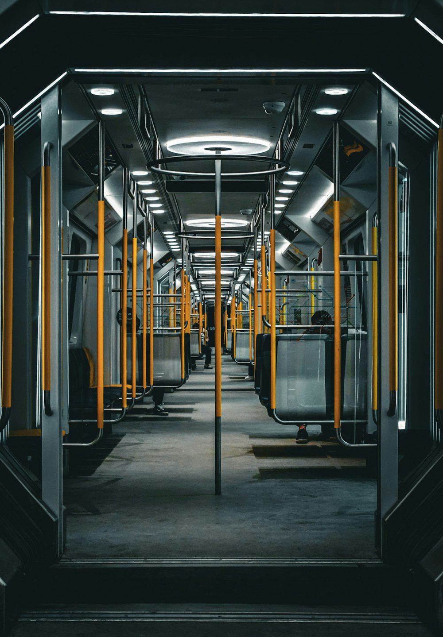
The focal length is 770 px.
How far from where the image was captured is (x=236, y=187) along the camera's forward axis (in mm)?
6422

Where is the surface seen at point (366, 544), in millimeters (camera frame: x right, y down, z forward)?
(746, 1166, 3959)

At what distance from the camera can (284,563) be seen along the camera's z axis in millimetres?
3545

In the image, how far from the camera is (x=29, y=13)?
11.5ft

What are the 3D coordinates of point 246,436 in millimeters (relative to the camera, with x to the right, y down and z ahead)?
(270, 1299, 8430)

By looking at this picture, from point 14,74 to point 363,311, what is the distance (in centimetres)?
399

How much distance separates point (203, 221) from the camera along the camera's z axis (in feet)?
38.8

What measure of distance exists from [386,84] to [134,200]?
427cm

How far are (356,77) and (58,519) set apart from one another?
2.67 metres

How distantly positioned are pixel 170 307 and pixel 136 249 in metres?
8.83

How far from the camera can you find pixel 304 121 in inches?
234

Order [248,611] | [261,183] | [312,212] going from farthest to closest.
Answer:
[312,212], [261,183], [248,611]

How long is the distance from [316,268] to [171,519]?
7.39 m

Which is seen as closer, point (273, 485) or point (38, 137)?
point (38, 137)

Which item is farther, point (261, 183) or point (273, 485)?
point (261, 183)

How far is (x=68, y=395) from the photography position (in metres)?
6.50

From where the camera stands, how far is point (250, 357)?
512 inches

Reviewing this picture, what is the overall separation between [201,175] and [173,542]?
229 cm

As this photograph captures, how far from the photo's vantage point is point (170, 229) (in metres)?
12.2

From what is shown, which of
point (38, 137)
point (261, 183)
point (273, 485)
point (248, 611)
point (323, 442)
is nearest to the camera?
point (248, 611)

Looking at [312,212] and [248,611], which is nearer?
[248,611]

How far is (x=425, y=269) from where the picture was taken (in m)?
5.07

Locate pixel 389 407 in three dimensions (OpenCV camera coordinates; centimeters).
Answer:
(82, 44, 375)
